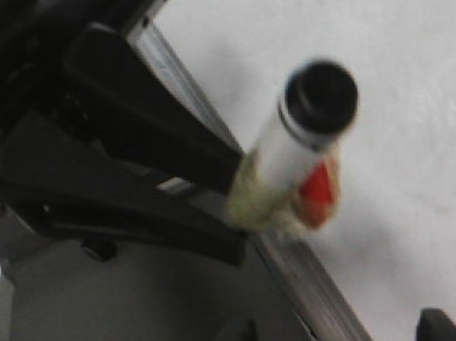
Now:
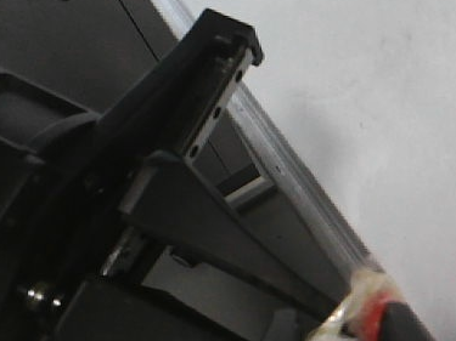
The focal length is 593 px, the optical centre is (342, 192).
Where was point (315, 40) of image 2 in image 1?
[240, 3]
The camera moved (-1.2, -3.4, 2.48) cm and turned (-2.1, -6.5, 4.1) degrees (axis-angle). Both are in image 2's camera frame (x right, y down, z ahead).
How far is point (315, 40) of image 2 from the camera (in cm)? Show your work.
Same point in image 1: (240, 3)
Lens distortion: small
Corrected for the turn = (240, 3) rotated by (2.1, 6.5, -4.1) degrees = (293, -13)
Parallax in y = -13 − 40 = -53 px
Pixels from centre = -13 − 192 = -205 px
Depth = (focal length × move down − pixels from centre × move ahead) ÷ parallax = (593 × (-3.4) − (-205) × 2.48) ÷ (-53) = (-2016.2 − (-508.4)) ÷ (-53) = -1507.8 ÷ (-53) = 28.4 cm
